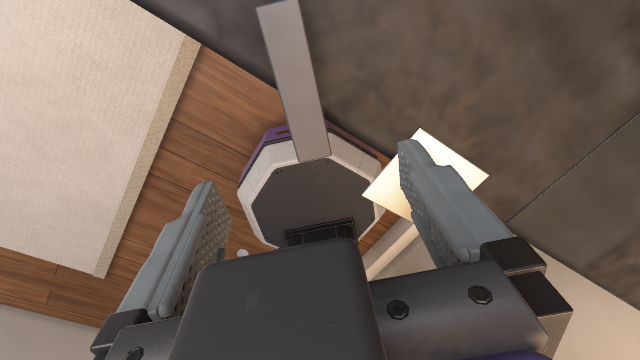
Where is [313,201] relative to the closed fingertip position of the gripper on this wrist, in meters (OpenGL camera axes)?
(-0.016, -0.068, -0.810)

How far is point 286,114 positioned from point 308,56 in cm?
4.6

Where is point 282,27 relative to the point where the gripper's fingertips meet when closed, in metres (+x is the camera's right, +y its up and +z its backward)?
(-0.020, 0.105, -0.042)

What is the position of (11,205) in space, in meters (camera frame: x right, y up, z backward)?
(-1.226, -0.101, -1.178)

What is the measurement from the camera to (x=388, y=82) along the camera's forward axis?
252mm

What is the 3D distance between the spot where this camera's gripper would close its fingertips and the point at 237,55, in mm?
139

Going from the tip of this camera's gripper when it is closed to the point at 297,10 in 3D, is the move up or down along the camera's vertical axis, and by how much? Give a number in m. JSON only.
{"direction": "up", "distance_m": 0.114}

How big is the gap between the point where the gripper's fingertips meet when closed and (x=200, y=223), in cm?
5.8

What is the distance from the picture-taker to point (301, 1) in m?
0.217

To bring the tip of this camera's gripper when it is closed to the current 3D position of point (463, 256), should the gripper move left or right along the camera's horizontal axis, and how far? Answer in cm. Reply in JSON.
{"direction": "right", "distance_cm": 4.8}

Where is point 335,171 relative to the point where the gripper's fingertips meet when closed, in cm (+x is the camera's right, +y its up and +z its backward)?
(5.3, 2.8, -75.5)

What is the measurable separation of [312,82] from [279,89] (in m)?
0.025

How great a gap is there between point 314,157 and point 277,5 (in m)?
0.115

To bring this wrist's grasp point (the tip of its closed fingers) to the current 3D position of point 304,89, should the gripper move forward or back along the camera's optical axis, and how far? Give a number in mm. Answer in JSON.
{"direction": "forward", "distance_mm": 65}

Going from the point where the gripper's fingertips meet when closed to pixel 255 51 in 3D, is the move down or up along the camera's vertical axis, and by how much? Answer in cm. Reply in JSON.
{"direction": "up", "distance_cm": 10.3}

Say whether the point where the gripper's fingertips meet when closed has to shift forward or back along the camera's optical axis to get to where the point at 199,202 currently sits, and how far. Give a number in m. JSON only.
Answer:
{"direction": "back", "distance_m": 0.020}

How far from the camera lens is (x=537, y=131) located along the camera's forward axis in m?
0.285

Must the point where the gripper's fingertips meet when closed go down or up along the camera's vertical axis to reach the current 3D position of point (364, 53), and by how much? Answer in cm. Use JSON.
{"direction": "up", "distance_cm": 10.4}

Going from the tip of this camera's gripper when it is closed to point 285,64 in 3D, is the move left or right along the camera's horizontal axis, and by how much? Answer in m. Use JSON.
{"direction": "left", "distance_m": 0.019}

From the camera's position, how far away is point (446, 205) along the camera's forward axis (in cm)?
10.3
